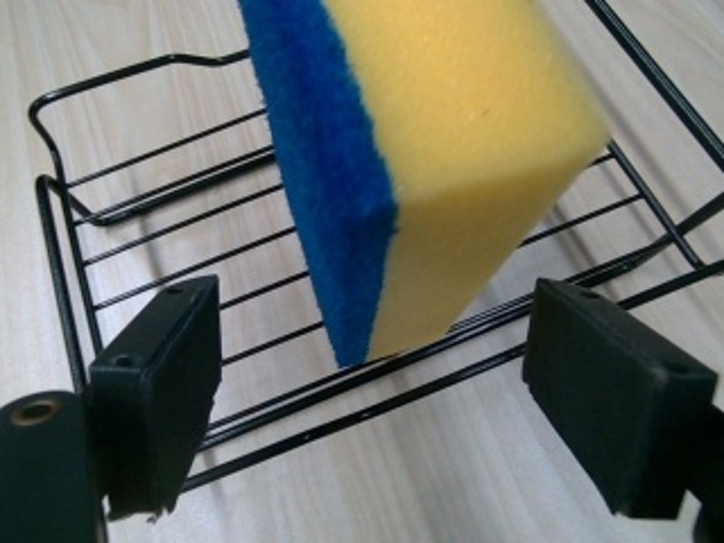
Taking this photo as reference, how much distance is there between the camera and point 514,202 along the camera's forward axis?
0.218ft

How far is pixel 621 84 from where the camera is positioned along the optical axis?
233 millimetres

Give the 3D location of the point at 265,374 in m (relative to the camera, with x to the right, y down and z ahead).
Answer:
(-0.038, 0.040, 0.189)

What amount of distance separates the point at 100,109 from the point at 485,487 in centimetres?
24.2

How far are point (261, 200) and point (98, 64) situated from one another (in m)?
0.125

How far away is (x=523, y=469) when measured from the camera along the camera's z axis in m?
0.177

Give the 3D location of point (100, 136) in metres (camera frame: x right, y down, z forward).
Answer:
(-0.128, -0.066, 0.230)

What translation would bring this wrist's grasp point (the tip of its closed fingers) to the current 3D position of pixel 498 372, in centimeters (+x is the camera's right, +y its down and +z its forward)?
(5.1, 3.1, 7.6)

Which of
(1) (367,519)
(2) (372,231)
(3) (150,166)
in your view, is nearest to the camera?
(2) (372,231)

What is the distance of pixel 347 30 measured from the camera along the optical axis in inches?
2.37

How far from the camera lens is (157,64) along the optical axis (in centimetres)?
17.5

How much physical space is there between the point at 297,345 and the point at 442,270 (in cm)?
12.0

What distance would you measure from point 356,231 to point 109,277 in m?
0.181

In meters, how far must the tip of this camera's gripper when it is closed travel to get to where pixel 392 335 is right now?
0.014

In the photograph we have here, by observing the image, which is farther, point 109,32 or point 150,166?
point 109,32

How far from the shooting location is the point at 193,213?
0.214 m

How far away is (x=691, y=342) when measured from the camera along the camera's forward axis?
0.193m

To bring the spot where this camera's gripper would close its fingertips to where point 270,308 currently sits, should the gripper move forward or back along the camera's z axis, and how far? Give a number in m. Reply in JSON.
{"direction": "forward", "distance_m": 0.086}

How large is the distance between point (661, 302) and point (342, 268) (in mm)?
175

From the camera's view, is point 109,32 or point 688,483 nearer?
point 688,483

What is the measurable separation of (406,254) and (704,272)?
113mm

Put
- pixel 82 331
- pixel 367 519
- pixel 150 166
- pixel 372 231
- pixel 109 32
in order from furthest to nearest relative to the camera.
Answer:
pixel 109 32
pixel 150 166
pixel 82 331
pixel 367 519
pixel 372 231

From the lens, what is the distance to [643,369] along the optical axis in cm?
7.0

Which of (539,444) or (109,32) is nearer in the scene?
(539,444)

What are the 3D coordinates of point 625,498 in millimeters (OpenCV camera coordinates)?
(38, 33, 74)

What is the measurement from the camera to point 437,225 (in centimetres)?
6.5

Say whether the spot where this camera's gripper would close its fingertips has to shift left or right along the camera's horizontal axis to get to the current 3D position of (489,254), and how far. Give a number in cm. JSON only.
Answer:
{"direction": "right", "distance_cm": 2.1}
